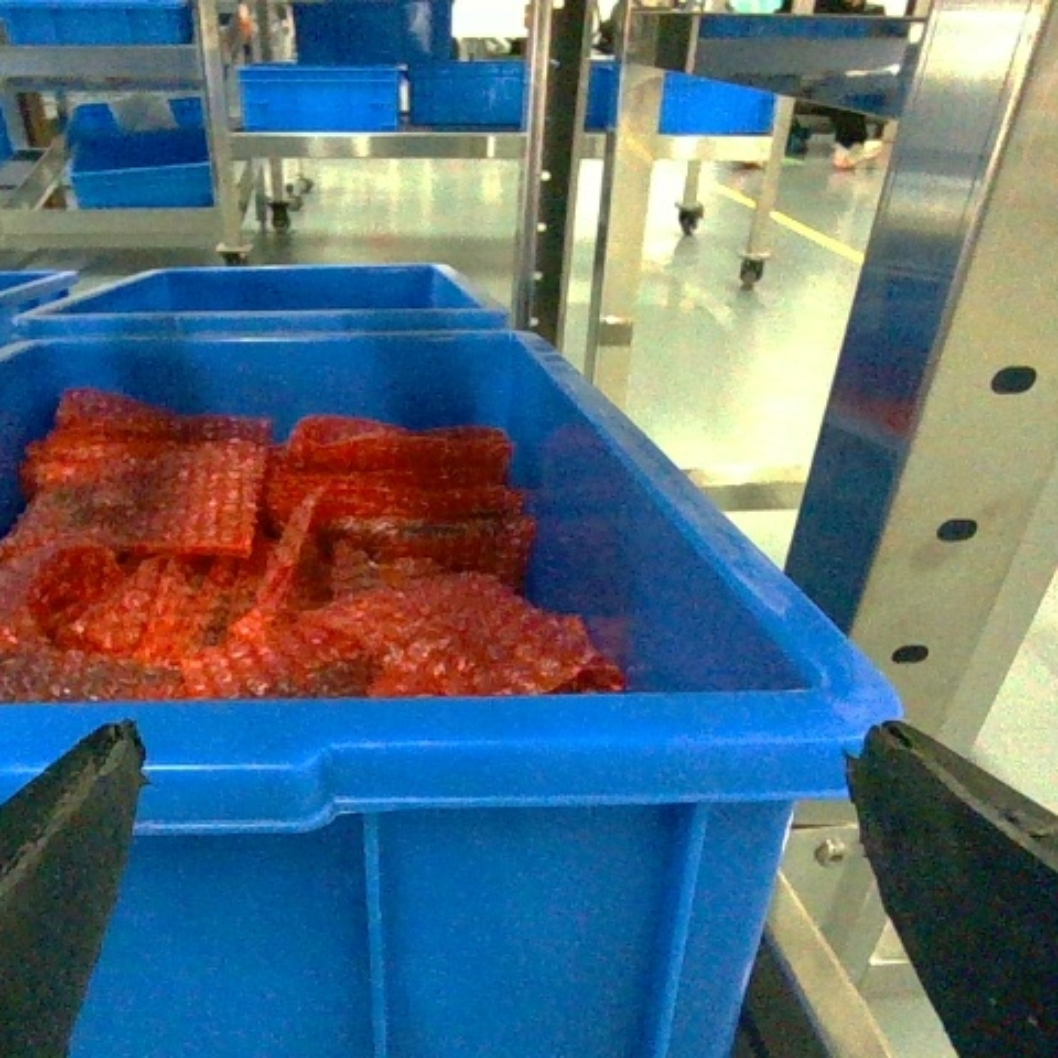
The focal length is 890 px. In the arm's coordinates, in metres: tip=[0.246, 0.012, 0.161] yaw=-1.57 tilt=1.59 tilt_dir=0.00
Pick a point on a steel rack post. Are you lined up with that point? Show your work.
Steel rack post: pixel (970, 441)
Where the gripper would land if lowered vertically: below the image
Error right in the image ~ 0.154 m
Error up in the image ~ 0.168 m
Image right, in the arm's axes = (cos(yaw), sin(yaw)) = (cos(-1.57), sin(-1.57)) = (0.001, -1.000)
Image up, in the arm's axes = (-sin(yaw), cos(yaw)) = (1.000, 0.001)
Move = error right * image right + error up * image up = 0.154 * (0.001, -1.000) + 0.168 * (1.000, 0.001) = (0.168, -0.154) m
Goal = tip + move = (0.246, 0.012) + (0.168, -0.154) = (0.414, -0.142) m
Distance to move = sqrt(0.168**2 + (-0.154)**2) = 0.228 m
Lined up (within 0.02 m)? 0.228 >= 0.02, so no
